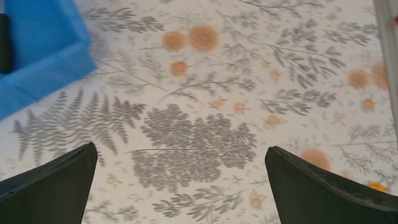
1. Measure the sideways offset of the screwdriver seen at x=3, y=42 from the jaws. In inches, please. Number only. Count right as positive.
-8.4
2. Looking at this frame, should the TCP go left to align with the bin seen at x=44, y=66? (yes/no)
Yes
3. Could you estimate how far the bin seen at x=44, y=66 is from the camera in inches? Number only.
10.2
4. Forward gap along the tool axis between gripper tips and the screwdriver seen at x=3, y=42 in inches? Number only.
7.6
